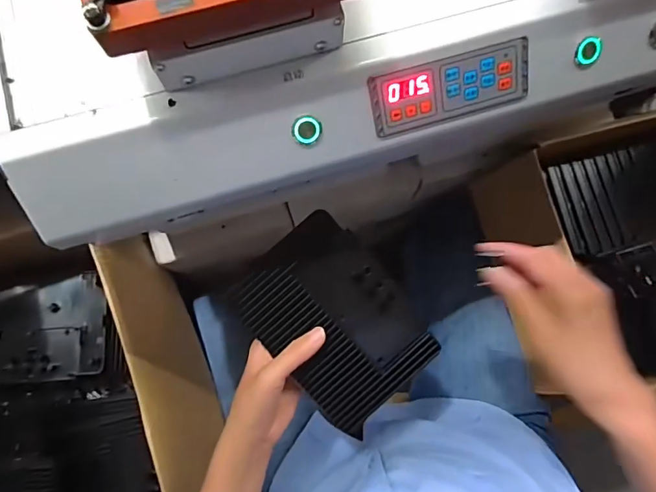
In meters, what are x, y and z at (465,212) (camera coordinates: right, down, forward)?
(0.202, -0.050, 0.657)

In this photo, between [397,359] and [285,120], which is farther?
[397,359]

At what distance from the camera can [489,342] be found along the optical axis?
59.6 centimetres

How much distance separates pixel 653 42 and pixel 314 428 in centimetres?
52.1

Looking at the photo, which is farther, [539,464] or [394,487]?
[539,464]

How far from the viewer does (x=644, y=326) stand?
0.507 meters

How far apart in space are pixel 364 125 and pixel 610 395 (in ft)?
0.863

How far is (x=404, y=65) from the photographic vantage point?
12.14 inches

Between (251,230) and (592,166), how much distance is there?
480mm

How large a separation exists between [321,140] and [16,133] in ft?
0.647

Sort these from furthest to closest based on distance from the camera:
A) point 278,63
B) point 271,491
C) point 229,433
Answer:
point 271,491 → point 229,433 → point 278,63

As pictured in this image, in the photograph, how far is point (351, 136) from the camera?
320mm

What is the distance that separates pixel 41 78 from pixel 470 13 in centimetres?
30.1

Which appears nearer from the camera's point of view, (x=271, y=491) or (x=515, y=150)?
(x=271, y=491)

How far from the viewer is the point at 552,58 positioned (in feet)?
1.061

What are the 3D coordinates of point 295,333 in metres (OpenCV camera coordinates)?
(-0.031, 0.083, 0.426)

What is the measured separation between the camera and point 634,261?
1.708ft

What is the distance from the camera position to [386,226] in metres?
0.754

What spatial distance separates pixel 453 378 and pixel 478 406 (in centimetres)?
4.6

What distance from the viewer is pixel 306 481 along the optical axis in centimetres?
53.4

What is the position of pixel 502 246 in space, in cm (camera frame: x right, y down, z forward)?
(14.8, 0.0, 38.0)

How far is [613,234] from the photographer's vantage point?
589 mm

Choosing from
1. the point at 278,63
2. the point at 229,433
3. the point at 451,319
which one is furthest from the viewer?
the point at 451,319
